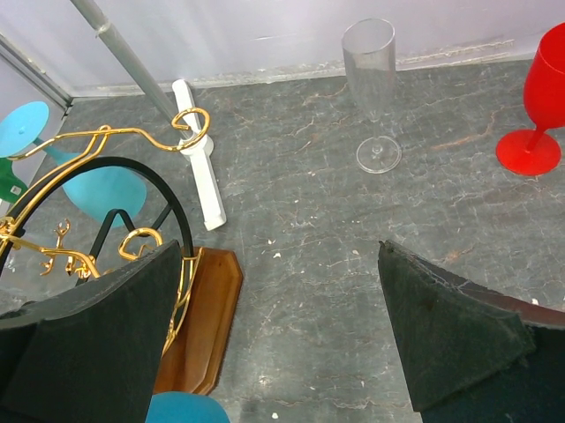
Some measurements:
Q1. What is the distance between the camera and the spot at pixel x=59, y=91?
A1. 81.0 centimetres.

Q2. is the spot at pixel x=417, y=174 further away than 30 centimetres from cam
A2. Yep.

Q3. Which is farther out, the spot at pixel x=449, y=181 or the spot at pixel x=387, y=51?
A3. The spot at pixel x=449, y=181.

Q4. Length of the straight line joining the spot at pixel x=406, y=320 and the spot at pixel x=387, y=51?
A4. 30.9 centimetres.

